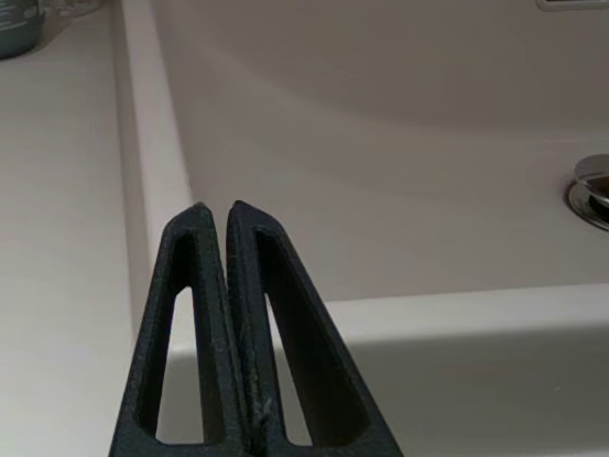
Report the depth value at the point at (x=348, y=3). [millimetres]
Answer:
~477 millimetres.
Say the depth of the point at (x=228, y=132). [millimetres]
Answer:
~418 millimetres.
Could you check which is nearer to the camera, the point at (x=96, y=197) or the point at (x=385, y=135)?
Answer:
The point at (x=96, y=197).
